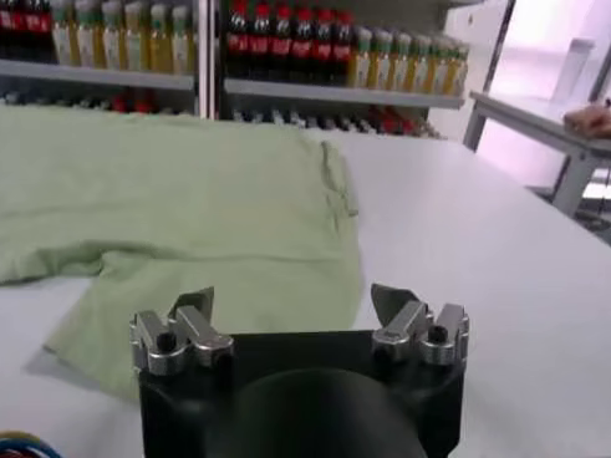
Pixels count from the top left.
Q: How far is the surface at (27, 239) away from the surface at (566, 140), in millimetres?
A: Best guess: 1080 millimetres.
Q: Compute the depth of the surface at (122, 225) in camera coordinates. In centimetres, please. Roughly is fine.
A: Its depth is about 35 centimetres.
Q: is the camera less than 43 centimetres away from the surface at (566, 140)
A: No
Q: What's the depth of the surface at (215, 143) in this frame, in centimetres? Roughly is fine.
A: The camera is 57 centimetres from the surface at (215, 143).
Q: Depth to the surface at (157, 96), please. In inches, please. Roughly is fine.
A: 61 inches.
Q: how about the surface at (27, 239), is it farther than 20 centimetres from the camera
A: Yes
